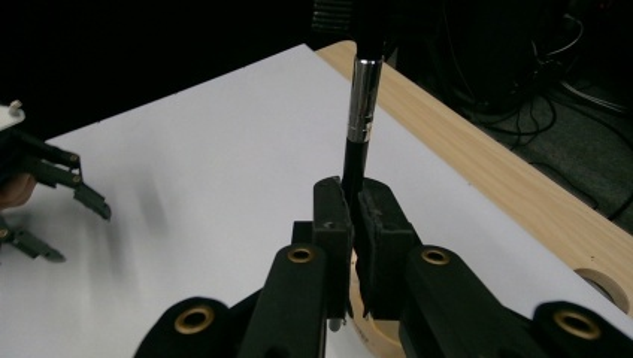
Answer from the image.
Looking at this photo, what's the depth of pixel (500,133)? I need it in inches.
53.3 inches
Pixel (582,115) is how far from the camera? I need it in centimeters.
135.7 centimeters
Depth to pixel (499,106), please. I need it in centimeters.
138.0 centimeters
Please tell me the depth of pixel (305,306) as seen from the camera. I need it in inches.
2.2 inches
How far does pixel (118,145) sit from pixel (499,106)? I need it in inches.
56.2 inches
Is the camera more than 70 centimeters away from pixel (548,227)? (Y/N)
N
